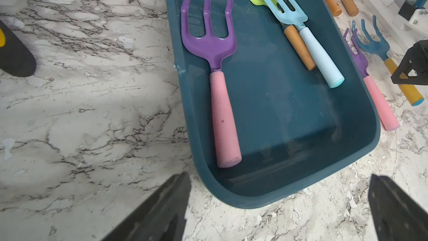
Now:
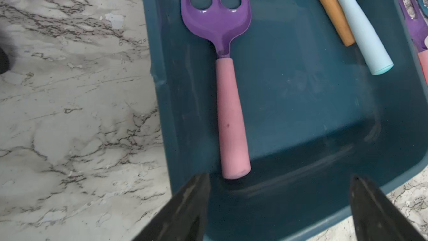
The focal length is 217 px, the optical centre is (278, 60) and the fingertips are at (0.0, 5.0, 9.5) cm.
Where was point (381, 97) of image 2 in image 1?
[339, 107]
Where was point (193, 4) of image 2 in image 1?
[191, 33]
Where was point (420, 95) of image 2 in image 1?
[367, 103]
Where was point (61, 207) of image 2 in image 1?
[69, 196]
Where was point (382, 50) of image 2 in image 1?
[335, 69]
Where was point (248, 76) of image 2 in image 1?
[234, 89]
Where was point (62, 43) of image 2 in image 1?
[81, 56]
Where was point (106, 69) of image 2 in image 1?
[117, 78]
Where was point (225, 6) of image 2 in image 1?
[216, 36]
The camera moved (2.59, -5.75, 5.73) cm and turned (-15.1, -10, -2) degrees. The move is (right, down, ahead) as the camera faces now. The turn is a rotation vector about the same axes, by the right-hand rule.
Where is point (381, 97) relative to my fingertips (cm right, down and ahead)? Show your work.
Match in image 1: (339, 107)
Lens distortion: small
Corrected for the turn = (339, 107) rotated by (15.1, 10, 2) degrees = (380, 53)
Parallax in y = 53 - 97 = -44 px
Pixels from centre = 53 - 60 = -7 px
Depth = (focal length · move down - pixels from centre · move ahead) / parallax = (217 · (-5.75) - (-7) · 5.73) / (-44) = (-1247.75 - (-40.11)) / (-44) = -1207.64 / (-44) = 27.4 cm
Right of the camera ≈ 13.1 cm
Down from the camera ≈ 4.3 cm
Offset = (right, down, depth) - fingertips = (13.1, 4.3, 27.4) - (0.0, 5.0, 9.5) = (13.1, -0.7, 17.9) cm
If I closed now, would that point be between the fingertips? no
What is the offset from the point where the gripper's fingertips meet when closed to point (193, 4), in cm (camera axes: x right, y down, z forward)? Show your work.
Match in image 1: (191, 33)
Lens distortion: small
Corrected for the turn = (191, 33) rotated by (15.1, 10, 2) degrees = (230, -28)
Parallax in x = 230 - 193 = 37 px
Pixels from centre = 230 - 278 = -48 px
Depth = (focal length · move right - pixels from centre · move ahead) / parallax = (217 · 2.59 - (-48) · 5.73) / 37 = (562.03 - (-275.04)) / 37 = 837.07 / 37 = 22.6 cm
Right of the camera ≈ -8.9 cm
Down from the camera ≈ -5.5 cm
Offset = (right, down, depth) - fingertips = (-8.9, -5.5, 22.6) - (0.0, 5.0, 9.5) = (-8.9, -10.5, 13.1) cm
If I closed now, would that point be between the fingertips? no
